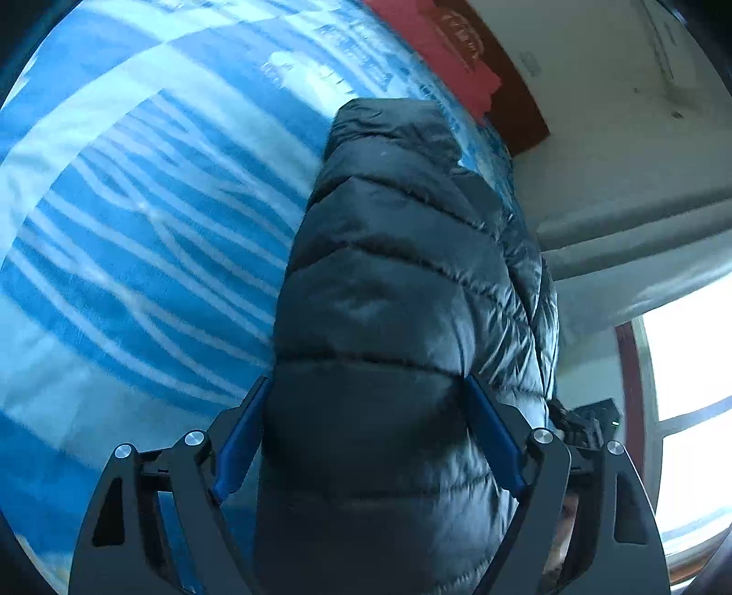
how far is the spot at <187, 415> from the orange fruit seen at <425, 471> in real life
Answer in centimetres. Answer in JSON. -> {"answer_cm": null}
Find the depth of the dark quilted puffer jacket seen at <394, 293>. Answer in centimetres. Answer in JSON. -> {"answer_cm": 10.8}
20 cm — is the spot at <148, 373> closer than that to the camera? Answer in JSON. -> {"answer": true}
Estimate depth: the spot at <431, 356>. Answer in centimetres. Answer in JSON. -> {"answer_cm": 10.2}
